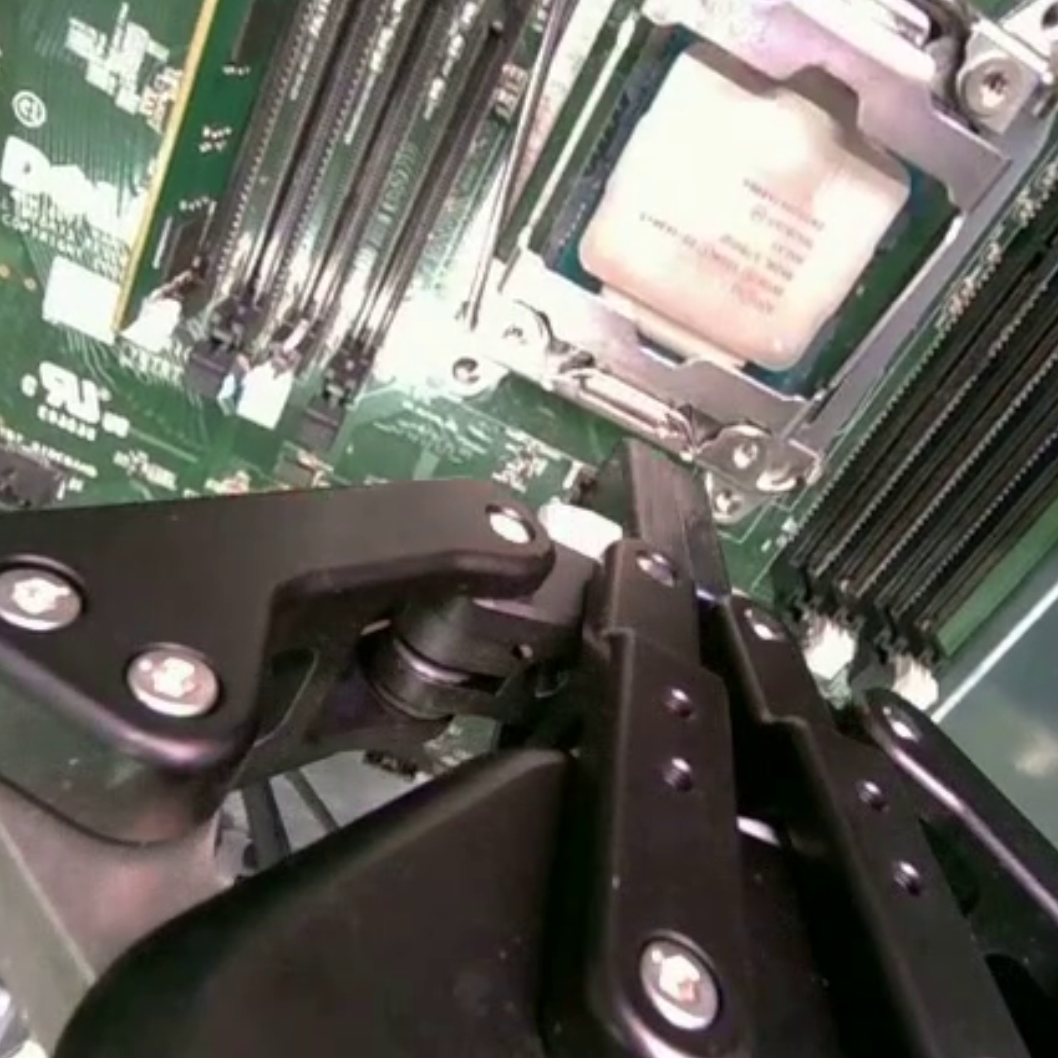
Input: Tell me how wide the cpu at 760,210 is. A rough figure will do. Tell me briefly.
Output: In reality, the cpu at 760,210 is 4 centimeters wide.
